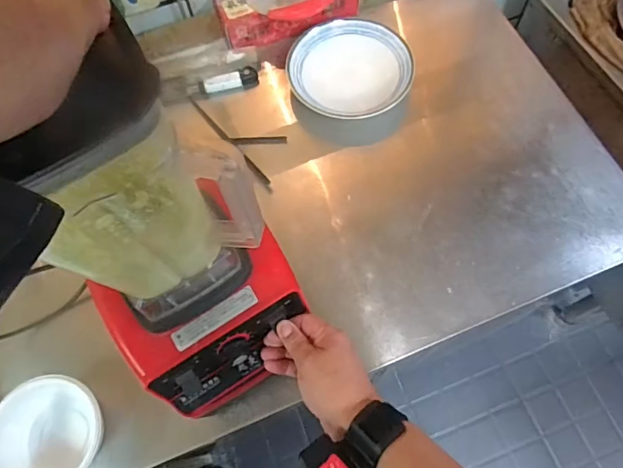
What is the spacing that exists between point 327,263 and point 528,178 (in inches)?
12.90

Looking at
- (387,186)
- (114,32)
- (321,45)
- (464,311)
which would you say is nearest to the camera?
(114,32)

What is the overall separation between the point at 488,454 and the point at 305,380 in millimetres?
1041

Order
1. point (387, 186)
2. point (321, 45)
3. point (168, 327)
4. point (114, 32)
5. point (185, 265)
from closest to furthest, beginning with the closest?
point (114, 32), point (185, 265), point (168, 327), point (387, 186), point (321, 45)

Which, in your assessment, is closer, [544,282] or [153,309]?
[153,309]

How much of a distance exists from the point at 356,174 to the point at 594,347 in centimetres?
105.0

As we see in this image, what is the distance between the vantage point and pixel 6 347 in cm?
64.0

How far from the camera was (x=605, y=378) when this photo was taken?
4.238 ft

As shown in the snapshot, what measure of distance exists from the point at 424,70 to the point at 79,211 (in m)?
0.64

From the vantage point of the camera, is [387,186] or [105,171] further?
[387,186]

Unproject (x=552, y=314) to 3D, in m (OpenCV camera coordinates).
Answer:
(0.702, 0.233, 1.349)

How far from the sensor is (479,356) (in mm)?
1307

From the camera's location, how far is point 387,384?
1309mm

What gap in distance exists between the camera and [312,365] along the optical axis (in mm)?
441

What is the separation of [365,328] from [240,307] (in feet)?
0.72

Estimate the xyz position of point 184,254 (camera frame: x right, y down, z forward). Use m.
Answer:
(-0.108, 0.017, 0.401)

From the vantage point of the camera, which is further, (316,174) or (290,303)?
(316,174)

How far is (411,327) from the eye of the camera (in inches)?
24.28

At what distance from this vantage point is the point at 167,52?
0.80 m

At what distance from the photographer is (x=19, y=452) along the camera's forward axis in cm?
55.6

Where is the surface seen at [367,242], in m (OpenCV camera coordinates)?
(0.079, 0.012, 0.653)

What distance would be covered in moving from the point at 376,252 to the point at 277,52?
408mm

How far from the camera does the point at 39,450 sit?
1.873 feet
